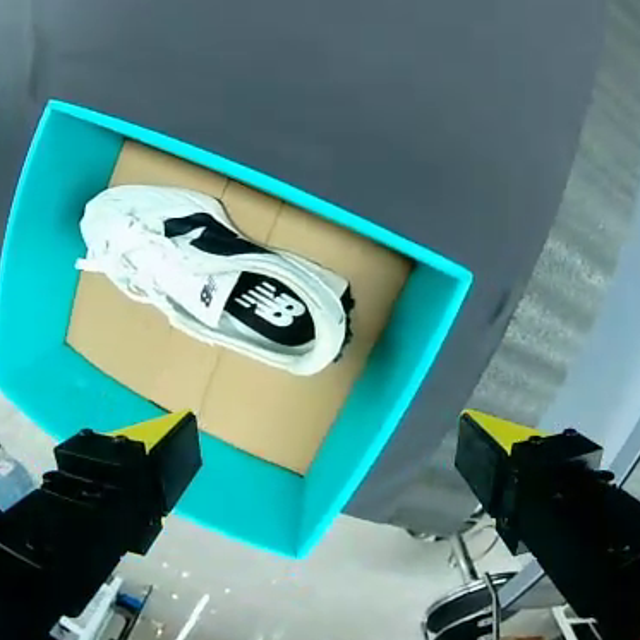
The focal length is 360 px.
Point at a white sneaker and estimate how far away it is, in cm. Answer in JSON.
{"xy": [223, 280], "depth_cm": 27.1}
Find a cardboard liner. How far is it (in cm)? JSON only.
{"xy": [187, 383], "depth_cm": 38.2}
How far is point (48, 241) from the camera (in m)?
0.29
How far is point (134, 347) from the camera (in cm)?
37.9
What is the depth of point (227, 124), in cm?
34.9
